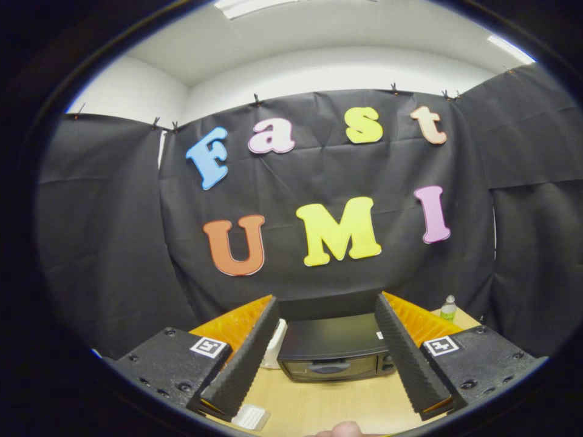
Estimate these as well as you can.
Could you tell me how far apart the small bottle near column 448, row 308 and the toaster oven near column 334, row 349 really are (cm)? Approximately 46.0 cm.
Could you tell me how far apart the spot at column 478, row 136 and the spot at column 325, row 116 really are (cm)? Approximately 97.8 cm.
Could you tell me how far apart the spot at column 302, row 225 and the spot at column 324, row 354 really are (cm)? Approximately 61.5 cm.
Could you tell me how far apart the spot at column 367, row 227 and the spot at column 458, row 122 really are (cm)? Approximately 105.2 cm.
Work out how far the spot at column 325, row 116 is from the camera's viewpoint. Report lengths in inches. Approximately 36.7 in.
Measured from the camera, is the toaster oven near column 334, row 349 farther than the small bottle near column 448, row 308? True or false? False.
